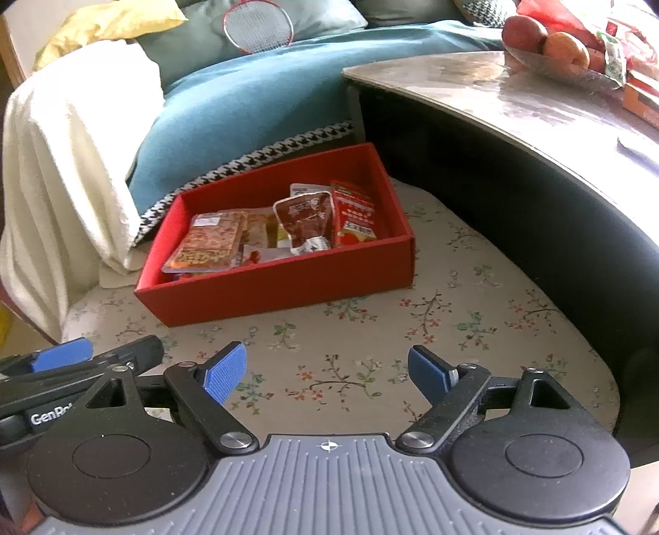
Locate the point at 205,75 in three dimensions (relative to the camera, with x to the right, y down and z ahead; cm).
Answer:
(-30.7, -50.1, 59.4)

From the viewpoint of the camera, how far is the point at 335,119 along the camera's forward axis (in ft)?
1.421

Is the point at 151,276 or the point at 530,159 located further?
the point at 151,276

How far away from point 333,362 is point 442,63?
17.92 inches

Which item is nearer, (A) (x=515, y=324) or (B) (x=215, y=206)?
(A) (x=515, y=324)

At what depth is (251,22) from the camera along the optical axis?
0.647 meters

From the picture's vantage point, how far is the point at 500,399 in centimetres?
8.1

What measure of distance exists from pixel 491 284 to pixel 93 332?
1.671ft

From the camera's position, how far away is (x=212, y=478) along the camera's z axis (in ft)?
0.148

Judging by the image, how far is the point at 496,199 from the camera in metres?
0.273

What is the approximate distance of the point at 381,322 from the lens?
0.932 ft

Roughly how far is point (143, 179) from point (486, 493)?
45.8 centimetres

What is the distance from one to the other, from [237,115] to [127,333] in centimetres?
32.8

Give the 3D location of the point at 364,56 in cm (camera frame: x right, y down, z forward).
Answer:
(5.8, -37.2, 41.5)

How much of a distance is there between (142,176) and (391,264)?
0.350 m

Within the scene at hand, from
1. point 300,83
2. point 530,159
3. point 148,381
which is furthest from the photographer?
point 300,83

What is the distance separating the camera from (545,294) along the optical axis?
0.867 ft

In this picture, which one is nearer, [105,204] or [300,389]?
[300,389]

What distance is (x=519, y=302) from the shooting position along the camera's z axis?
0.874ft

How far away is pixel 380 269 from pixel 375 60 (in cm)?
37.9

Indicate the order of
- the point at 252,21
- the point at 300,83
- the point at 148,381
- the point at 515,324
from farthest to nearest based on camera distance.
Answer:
the point at 252,21 → the point at 300,83 → the point at 515,324 → the point at 148,381

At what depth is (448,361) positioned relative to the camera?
24.9cm

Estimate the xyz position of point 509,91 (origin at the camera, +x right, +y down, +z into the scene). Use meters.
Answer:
(0.214, -0.223, 0.271)
